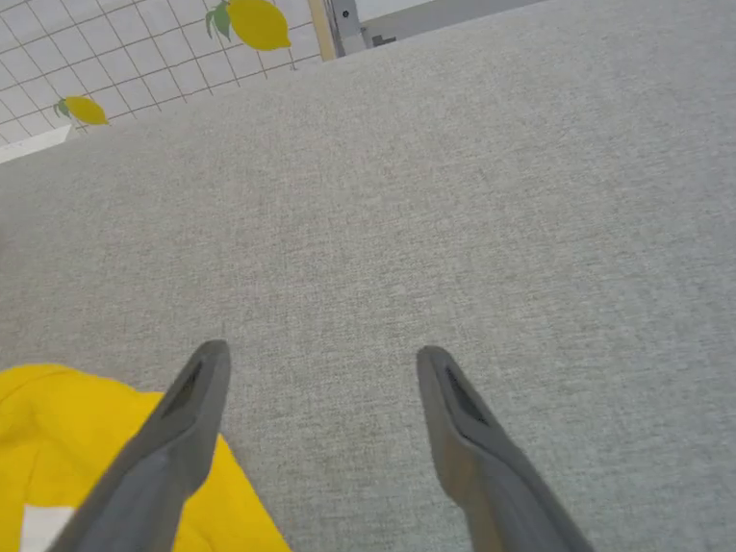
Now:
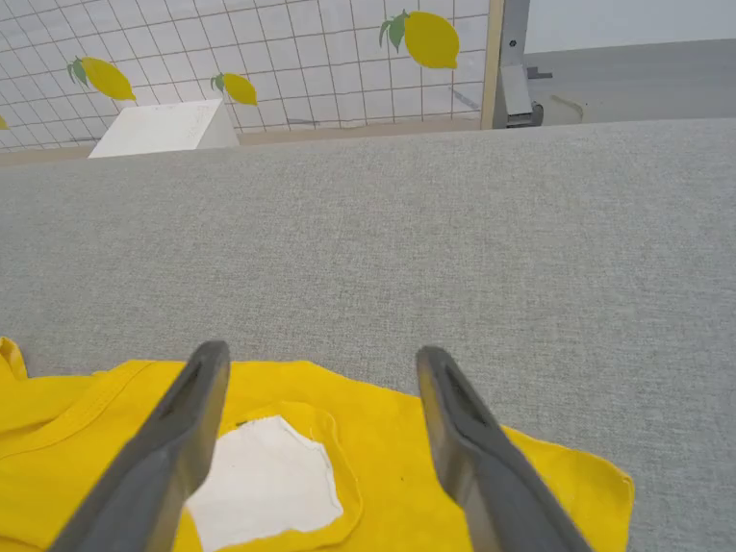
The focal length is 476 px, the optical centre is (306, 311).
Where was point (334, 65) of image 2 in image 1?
[172, 67]
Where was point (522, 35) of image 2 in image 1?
[352, 3]
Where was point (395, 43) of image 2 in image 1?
[225, 32]
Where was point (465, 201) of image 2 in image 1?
[233, 142]
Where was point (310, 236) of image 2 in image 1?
[82, 213]
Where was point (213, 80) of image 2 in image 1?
[56, 107]
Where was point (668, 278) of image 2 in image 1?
[415, 162]
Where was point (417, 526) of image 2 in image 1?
hidden
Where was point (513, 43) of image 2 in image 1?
[346, 14]
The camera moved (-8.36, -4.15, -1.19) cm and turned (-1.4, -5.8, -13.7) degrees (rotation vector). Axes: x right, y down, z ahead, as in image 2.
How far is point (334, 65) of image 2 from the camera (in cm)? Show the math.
Same point in image 1: (172, 67)
Lens distortion: small
With the camera's turn undone = (172, 67) rotated by (1.4, 5.8, 13.7) degrees = (283, 37)
Disparity in x = 283 - 334 = -51 px
Pixels from centre = 283 - 306 = -23 px
Depth = (focal length × move right - pixels from centre × move ahead) / disparity = (476 × (-8.36) - (-23) × (-1.19)) / (-51) = (-3979.36 - 27.37) / (-51) = -4006.73 / (-51) = 78.6 cm
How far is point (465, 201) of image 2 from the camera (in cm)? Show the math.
Same point in image 1: (233, 142)
Lens distortion: small
With the camera's turn undone = (233, 142) rotated by (1.4, 5.8, 13.7) degrees = (324, 123)
Disparity in x = 324 - 465 = -141 px
Pixels from centre = 324 - 306 = 18 px
Depth = (focal length × move right - pixels from centre × move ahead) / disparity = (476 × (-8.36) - 18 × (-1.19)) / (-141) = (-3979.36 - (-21.42)) / (-141) = -3957.94 / (-141) = 28.1 cm
